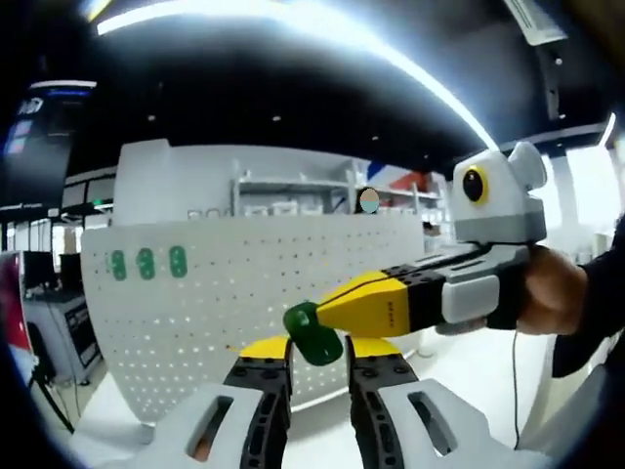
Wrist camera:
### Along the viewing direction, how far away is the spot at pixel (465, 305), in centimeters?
Around 7.6 cm.

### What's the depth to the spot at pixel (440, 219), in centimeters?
Around 395.1 cm.

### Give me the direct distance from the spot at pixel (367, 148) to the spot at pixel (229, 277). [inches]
Around 139.2 in.

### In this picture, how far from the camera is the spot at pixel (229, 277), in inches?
Around 10.8 in.

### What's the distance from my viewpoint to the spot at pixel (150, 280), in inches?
Around 8.6 in.

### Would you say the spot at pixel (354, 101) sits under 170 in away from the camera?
Yes.

